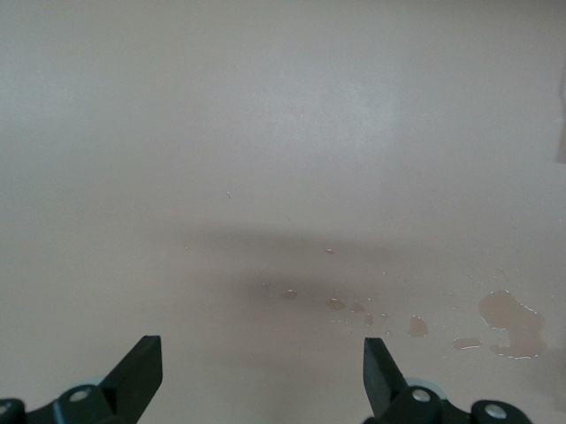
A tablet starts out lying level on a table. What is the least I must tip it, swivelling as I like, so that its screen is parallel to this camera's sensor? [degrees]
10 deg
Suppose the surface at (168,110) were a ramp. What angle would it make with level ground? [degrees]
0 deg
